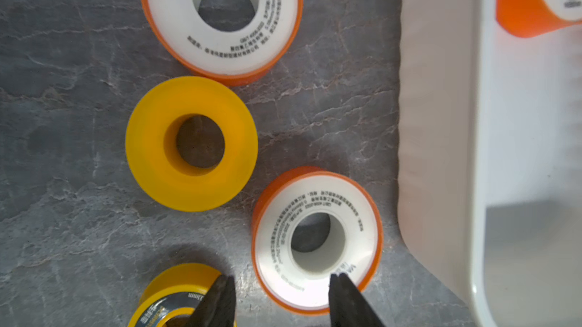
How far must you still advance to be level with the yellow spool at (186,187)? Answer: 0.029 m
How much do the fingers need to go left or right to get in line with the yellow spool at (186,187)? Answer: left 0.043 m
Is the yellow spool at (186,187) higher or lower than the gripper's aim point in the wrist camera, and by what distance? Answer: up 0.023 m
